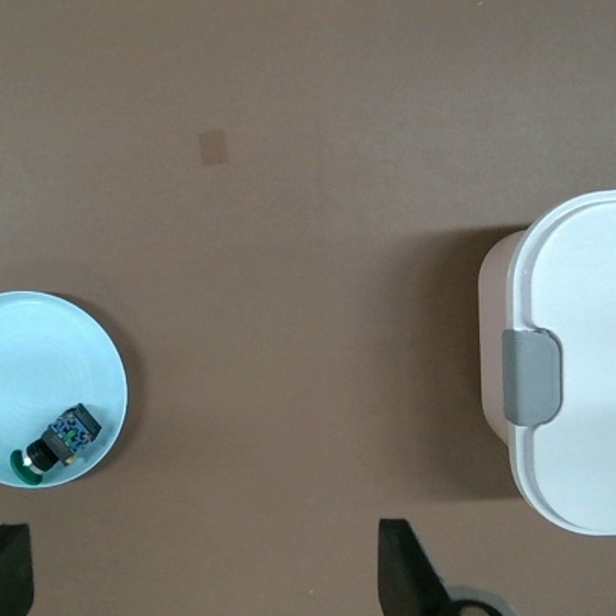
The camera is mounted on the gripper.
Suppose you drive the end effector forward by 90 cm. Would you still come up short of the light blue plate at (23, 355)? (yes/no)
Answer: no
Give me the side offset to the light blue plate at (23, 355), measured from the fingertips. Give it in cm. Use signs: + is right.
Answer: -20
